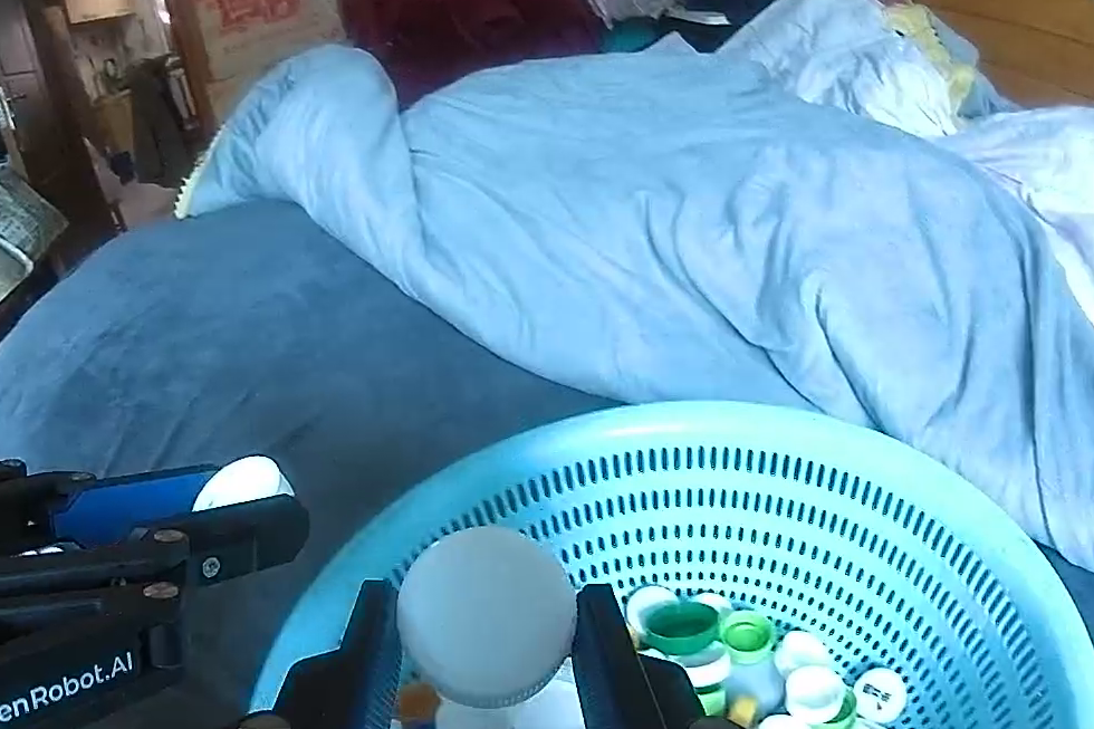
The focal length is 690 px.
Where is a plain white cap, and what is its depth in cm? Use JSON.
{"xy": [488, 631], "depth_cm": 10.9}
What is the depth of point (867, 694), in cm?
29.2
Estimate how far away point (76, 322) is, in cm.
97.5
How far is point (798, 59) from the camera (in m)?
1.026
